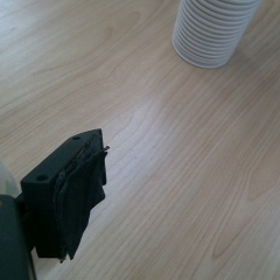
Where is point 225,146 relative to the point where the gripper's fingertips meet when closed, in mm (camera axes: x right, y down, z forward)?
(54, 0, 120)

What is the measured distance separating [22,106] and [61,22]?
10.8 cm

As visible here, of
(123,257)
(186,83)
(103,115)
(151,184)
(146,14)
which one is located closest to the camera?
(123,257)

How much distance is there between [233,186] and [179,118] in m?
0.08

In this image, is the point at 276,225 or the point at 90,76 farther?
the point at 90,76

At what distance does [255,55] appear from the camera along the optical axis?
28.6cm

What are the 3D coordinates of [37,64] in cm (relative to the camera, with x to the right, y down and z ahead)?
(-9.5, -7.1, 25.4)

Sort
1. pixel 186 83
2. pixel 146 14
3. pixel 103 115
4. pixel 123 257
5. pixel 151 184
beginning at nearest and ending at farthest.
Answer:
1. pixel 123 257
2. pixel 151 184
3. pixel 103 115
4. pixel 186 83
5. pixel 146 14

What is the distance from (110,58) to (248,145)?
16.3 cm

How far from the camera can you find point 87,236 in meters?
0.19

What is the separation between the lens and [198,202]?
204mm

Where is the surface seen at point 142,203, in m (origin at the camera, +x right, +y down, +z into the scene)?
(0.003, 0.050, 0.202)

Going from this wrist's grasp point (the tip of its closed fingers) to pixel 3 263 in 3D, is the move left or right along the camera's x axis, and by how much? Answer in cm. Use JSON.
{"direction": "left", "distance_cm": 5.3}

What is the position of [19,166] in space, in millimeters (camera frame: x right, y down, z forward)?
(-92, 20, 209)

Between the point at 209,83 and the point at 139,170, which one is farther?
the point at 209,83

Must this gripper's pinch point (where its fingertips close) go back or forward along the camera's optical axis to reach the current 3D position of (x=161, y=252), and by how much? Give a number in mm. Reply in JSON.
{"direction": "forward", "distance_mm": 77}

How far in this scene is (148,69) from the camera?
26.3cm

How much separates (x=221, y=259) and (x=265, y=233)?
45mm

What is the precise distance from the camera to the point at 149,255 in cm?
18.5

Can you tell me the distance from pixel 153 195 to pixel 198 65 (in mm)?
150

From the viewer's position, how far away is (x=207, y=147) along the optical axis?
22.7 centimetres

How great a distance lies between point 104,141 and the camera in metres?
0.22

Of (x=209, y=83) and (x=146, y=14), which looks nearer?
(x=209, y=83)

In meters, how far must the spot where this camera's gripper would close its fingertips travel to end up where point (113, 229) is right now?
0.11

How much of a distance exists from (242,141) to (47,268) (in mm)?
189

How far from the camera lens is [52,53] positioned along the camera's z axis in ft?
0.86

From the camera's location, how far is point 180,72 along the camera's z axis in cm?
26.4
